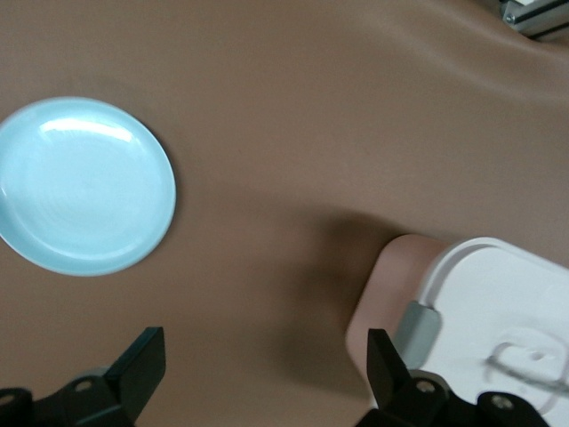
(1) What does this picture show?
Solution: A light blue plate and a pink container with a white lid sit on a brown surface, with black gripper fingers at the bottom edge.
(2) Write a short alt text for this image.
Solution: Blue plate and lidded container on brown surface
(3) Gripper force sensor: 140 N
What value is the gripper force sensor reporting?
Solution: The gripper force sensor reads 140 N.
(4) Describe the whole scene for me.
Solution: The view looks at a smooth brown surface, with a round light blue plate on the left and a pink container with a white lid and a grey clip partly out of frame on the right. Two black gripper fingers reach in from the bottom edge. Part of a metallic object shows in the top right corner.
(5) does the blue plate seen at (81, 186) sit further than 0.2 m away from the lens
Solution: yes
